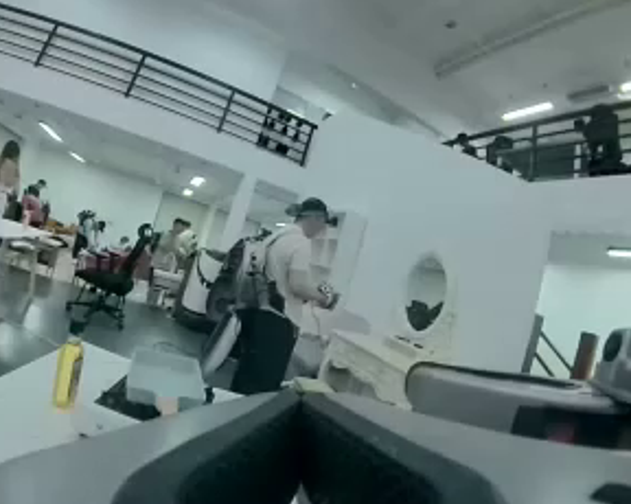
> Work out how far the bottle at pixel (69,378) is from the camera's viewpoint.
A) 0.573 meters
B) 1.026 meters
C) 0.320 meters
A
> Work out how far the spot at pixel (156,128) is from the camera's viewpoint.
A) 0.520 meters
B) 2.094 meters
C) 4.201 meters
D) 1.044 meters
C
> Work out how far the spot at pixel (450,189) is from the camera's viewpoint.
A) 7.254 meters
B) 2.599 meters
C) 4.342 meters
B
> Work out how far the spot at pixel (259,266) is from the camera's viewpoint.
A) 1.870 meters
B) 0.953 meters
A
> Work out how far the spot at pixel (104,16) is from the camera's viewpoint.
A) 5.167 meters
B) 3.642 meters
B
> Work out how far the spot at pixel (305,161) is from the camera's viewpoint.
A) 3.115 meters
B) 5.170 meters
B
